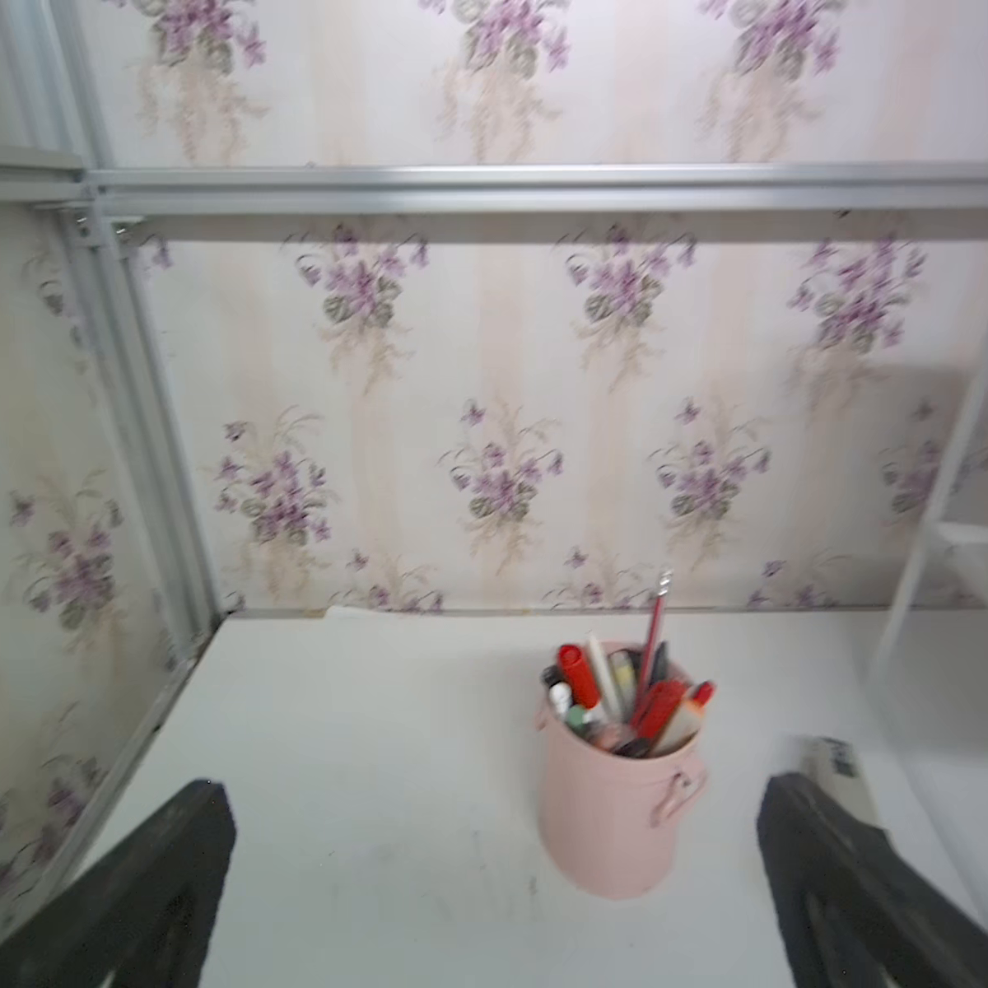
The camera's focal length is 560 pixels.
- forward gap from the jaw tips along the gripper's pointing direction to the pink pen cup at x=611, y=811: 140mm
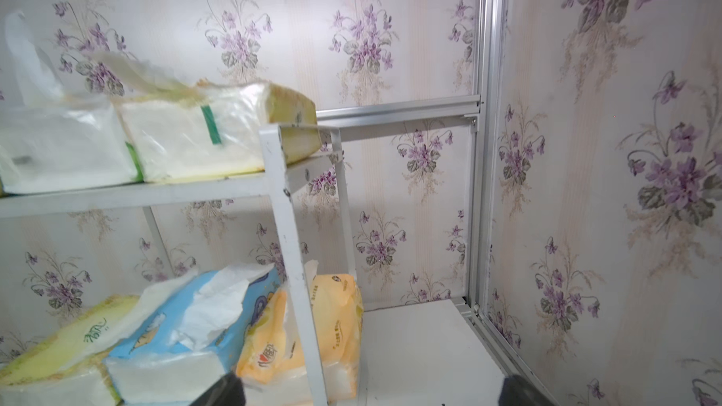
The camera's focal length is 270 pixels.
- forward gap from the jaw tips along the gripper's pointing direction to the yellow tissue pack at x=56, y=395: 81mm
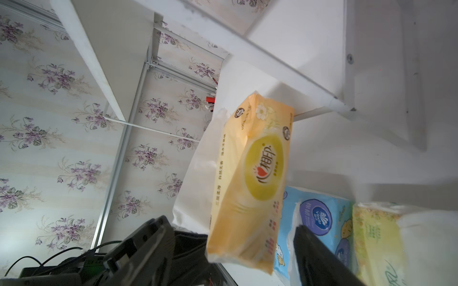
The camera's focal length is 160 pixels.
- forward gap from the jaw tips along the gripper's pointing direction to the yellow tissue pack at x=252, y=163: 35mm
